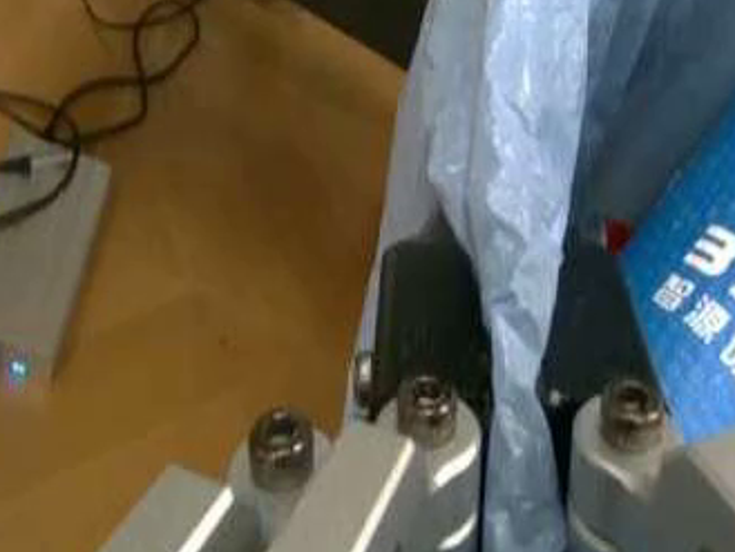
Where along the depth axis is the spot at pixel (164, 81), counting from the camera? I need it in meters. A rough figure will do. Roughly 1.24 meters from the viewpoint.
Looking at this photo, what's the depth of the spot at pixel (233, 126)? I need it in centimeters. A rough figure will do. Looks like 125 centimeters.
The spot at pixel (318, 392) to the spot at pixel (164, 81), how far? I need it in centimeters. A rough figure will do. The distance is about 49 centimeters.
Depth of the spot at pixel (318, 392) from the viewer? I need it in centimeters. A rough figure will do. Around 108 centimeters.
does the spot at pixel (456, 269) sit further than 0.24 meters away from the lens No.
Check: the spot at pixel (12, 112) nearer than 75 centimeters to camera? No.
